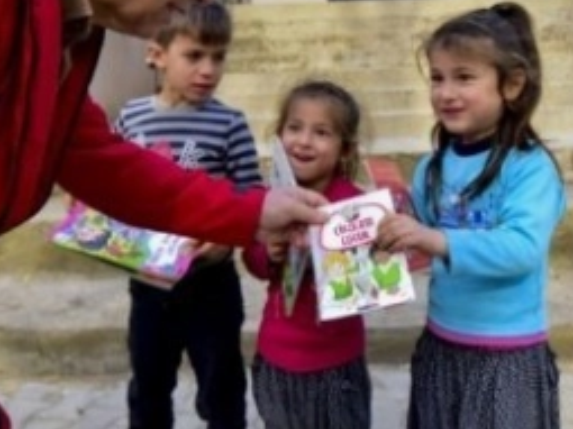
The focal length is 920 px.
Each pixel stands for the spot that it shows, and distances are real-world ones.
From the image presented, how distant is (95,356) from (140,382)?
4.33 feet

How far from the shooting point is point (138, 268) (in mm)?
2404

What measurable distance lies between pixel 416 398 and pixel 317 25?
6403mm

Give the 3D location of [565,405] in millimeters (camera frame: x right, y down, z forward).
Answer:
(1065, 726, 3550)

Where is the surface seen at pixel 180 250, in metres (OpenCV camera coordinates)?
(-0.27, 0.09, 2.40)

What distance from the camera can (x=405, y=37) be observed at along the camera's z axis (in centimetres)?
790

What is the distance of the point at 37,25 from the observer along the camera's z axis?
1079 millimetres

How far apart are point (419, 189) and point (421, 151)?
342 centimetres

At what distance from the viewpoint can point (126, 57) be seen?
8443mm

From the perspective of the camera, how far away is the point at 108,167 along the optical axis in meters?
1.82

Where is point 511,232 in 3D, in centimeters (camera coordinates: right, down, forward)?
(46, 4, 188)

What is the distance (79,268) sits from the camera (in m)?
4.88

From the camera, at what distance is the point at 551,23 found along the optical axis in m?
8.15

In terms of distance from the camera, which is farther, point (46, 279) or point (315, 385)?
point (46, 279)

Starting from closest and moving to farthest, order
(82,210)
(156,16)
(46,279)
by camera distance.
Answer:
(156,16) → (82,210) → (46,279)

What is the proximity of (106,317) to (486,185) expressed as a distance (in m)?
2.58

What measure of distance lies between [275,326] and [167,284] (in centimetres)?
30

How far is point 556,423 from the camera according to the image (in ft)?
6.76

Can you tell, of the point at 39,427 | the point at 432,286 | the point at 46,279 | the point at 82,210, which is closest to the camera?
the point at 432,286

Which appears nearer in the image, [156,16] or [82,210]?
[156,16]

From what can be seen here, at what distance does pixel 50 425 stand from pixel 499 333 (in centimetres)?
211

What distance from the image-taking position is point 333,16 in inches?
328
